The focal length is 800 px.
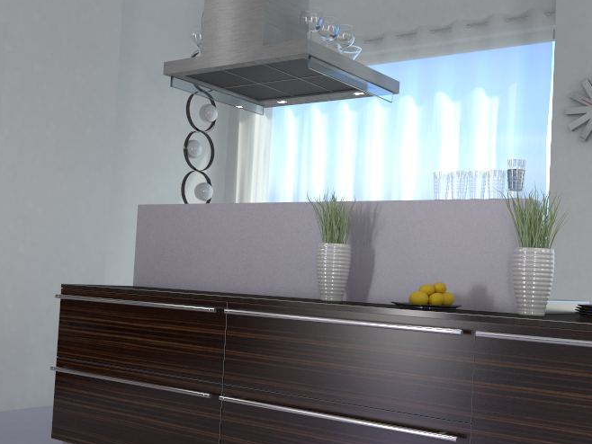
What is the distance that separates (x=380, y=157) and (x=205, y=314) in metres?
3.80

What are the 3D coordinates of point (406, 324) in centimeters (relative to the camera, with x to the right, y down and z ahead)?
(38, 36, 277)

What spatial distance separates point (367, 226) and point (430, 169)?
3270mm

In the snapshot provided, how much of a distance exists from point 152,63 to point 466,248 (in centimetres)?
477

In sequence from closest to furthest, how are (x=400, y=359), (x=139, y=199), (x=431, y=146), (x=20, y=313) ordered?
(x=400, y=359), (x=20, y=313), (x=431, y=146), (x=139, y=199)

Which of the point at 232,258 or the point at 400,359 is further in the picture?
the point at 232,258

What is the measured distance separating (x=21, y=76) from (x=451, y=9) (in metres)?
3.55

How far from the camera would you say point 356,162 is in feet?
23.1

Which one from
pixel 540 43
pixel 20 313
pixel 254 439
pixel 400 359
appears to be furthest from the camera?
pixel 540 43

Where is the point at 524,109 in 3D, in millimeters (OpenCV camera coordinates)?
(1761, -871, 6179)

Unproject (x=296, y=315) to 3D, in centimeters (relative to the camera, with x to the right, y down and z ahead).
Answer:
(0, 36, 310)

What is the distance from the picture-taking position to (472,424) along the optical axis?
2637mm

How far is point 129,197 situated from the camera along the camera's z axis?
704 cm

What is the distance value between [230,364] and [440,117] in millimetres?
3969

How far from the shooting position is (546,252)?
2.88 metres

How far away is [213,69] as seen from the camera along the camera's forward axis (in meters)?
4.27

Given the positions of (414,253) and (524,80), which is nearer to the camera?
(414,253)

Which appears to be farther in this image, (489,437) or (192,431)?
(192,431)

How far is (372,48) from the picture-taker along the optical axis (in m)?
7.11

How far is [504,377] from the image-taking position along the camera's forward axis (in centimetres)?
259

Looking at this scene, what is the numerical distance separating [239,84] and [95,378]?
73.3 inches

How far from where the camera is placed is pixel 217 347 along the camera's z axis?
3.33 m

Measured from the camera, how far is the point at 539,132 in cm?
610
